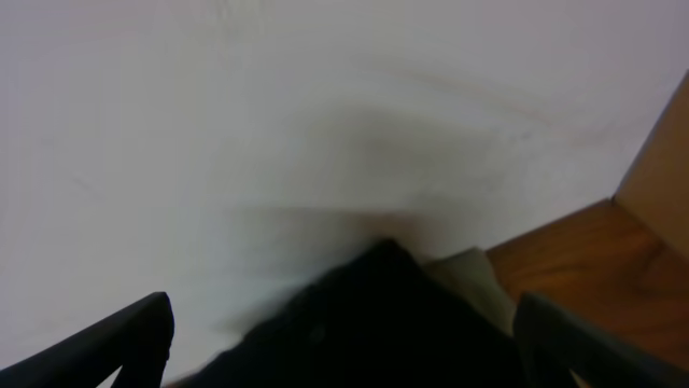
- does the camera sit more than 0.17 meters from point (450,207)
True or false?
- true
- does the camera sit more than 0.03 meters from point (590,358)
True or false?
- true
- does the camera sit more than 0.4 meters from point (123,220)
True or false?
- false
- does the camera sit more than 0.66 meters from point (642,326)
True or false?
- false
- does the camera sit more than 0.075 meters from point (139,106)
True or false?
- true
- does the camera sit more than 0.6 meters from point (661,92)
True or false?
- false
